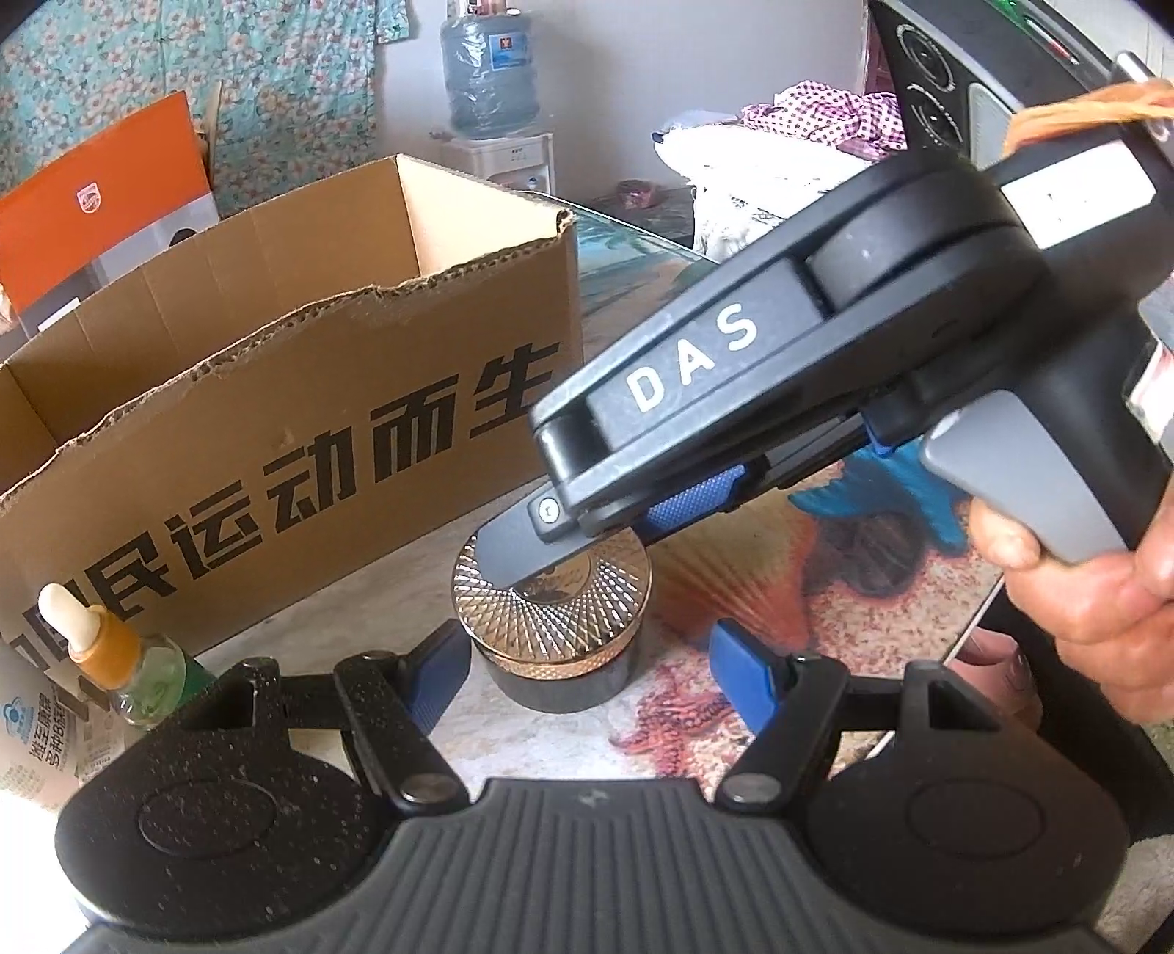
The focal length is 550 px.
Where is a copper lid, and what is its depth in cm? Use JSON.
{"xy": [569, 621], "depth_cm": 14.2}
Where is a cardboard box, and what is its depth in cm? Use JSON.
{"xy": [218, 455], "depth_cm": 14.6}
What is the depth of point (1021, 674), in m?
0.566
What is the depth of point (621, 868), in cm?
4.7
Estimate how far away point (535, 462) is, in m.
0.243
